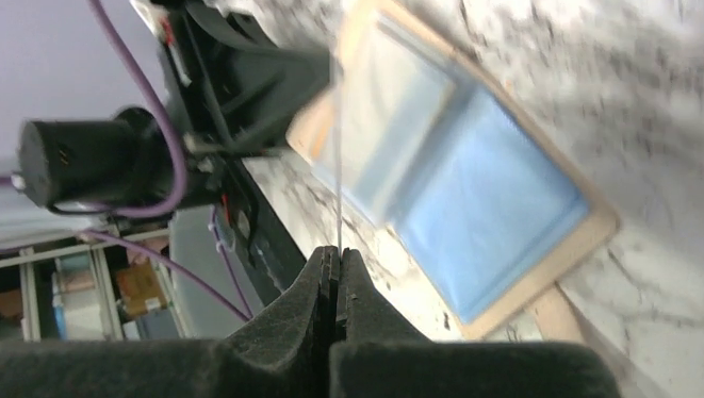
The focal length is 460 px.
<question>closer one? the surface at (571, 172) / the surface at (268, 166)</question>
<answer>The surface at (571, 172)</answer>
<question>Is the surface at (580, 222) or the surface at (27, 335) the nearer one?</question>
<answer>The surface at (580, 222)</answer>
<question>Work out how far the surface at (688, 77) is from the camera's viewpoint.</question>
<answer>13.7 centimetres</answer>
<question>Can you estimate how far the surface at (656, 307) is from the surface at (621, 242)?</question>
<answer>2.5 centimetres</answer>
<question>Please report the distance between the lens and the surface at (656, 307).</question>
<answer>15.8 centimetres</answer>
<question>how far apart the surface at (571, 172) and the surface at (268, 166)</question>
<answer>31.1 centimetres</answer>
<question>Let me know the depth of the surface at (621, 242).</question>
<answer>16.4 centimetres</answer>
